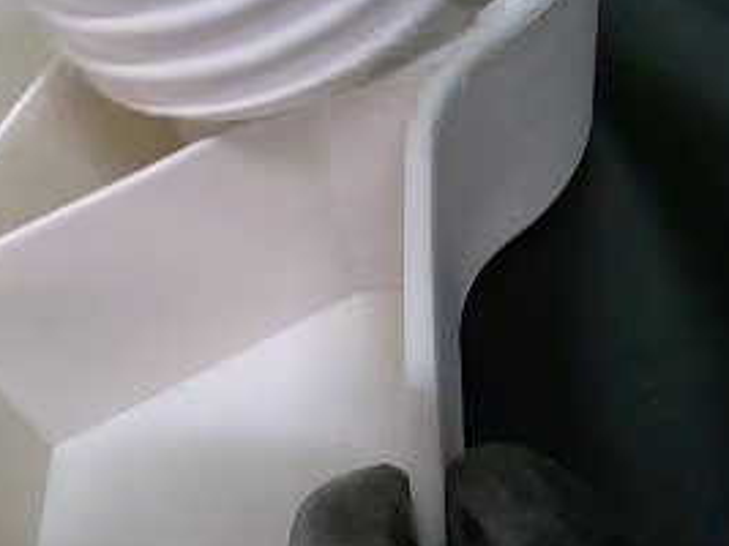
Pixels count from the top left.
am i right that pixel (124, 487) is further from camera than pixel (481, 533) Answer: yes
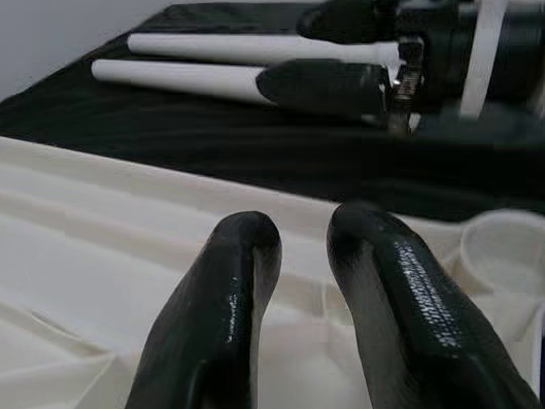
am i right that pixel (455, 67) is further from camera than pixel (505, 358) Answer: yes
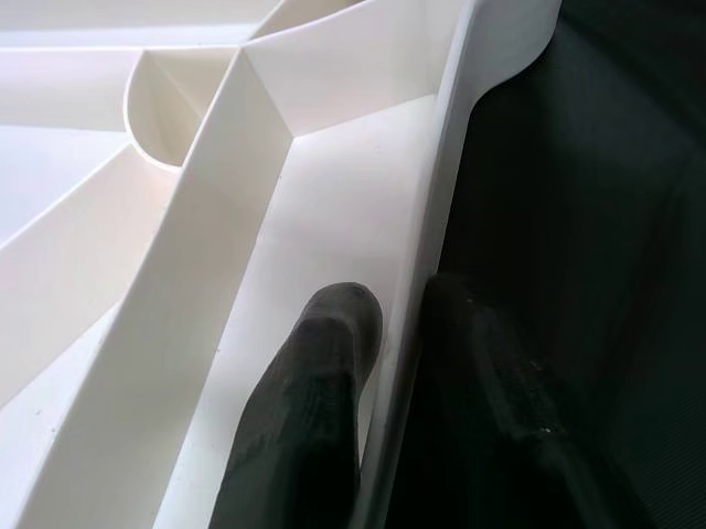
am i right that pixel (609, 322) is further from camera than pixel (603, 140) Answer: no
